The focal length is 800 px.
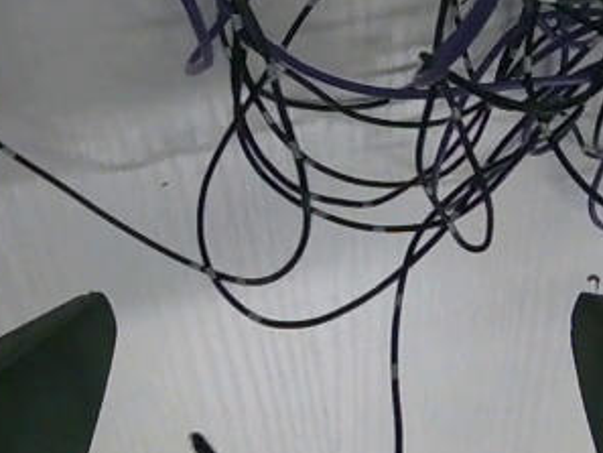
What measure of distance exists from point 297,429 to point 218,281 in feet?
0.216

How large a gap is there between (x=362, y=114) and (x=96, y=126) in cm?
6.2

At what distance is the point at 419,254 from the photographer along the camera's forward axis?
0.691 feet

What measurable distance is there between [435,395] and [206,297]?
0.286 ft

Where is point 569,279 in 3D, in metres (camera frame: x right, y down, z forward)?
(0.082, 0.017, 0.240)

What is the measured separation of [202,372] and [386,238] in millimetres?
63

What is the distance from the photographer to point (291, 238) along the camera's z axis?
0.206 metres

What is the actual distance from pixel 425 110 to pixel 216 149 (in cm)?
5.1

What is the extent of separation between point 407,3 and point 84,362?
4.21 inches

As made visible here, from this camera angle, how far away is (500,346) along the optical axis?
0.810ft

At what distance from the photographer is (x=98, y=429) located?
0.727ft

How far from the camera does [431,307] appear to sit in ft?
0.757

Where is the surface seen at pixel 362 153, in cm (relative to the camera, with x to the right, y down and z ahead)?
(1.4, -1.8, 19.8)

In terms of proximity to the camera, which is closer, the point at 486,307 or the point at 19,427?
the point at 19,427

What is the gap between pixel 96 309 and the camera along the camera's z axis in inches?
5.56

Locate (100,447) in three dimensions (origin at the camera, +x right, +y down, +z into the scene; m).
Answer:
(-0.058, 0.063, 0.225)

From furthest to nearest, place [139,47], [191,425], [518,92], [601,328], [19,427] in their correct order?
[191,425]
[518,92]
[139,47]
[601,328]
[19,427]

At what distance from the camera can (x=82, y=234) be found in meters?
0.190

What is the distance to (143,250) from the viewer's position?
0.643ft

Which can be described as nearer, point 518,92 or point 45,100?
point 45,100

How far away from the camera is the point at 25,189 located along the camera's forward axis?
0.591 ft

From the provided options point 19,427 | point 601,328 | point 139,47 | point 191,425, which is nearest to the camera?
point 19,427

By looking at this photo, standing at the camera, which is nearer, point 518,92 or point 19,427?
point 19,427
